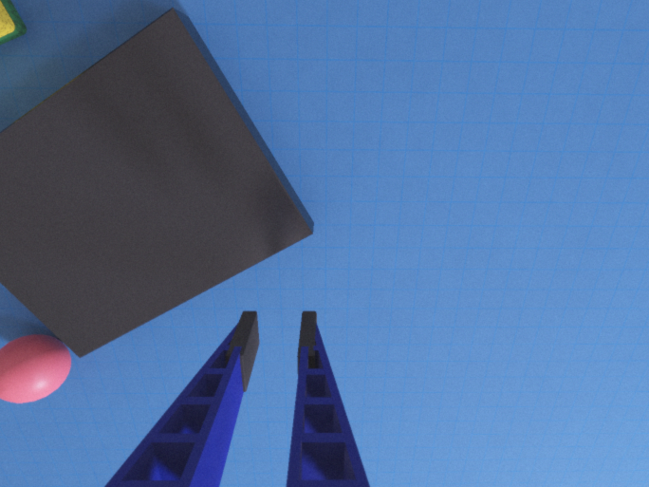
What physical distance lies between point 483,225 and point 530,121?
0.196 ft

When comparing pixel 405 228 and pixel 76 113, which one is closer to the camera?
pixel 76 113

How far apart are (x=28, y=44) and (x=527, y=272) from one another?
0.968 feet

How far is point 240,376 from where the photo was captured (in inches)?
5.17

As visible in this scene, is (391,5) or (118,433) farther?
(118,433)

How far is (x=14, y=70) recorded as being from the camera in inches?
6.95

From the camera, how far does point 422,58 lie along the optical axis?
0.174 meters

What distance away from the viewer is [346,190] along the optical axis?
199mm

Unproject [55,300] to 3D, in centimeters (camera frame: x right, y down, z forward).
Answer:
(-15.2, 3.2, 20.3)

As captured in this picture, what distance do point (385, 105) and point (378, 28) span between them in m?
0.035

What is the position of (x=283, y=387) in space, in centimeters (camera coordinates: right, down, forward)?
(-3.0, 10.4, 25.4)

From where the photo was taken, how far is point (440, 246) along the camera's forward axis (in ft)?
0.695

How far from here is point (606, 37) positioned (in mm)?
170

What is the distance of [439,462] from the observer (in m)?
0.284

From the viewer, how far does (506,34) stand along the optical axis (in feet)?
0.557

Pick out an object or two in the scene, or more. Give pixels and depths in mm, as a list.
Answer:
- ball [28, 368]: 206 mm
- box [134, 190]: 178 mm

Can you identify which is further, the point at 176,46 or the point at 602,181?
the point at 602,181

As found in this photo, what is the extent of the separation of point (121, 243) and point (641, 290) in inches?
12.40
